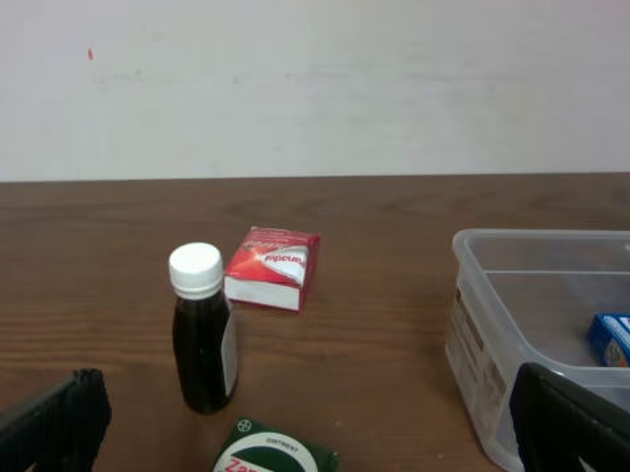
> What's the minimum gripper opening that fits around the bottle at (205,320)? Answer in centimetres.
It's about 3.8 cm across.
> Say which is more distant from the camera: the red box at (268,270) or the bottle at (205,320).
I think the red box.
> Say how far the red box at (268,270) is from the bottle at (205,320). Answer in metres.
Looks like 0.122 m.
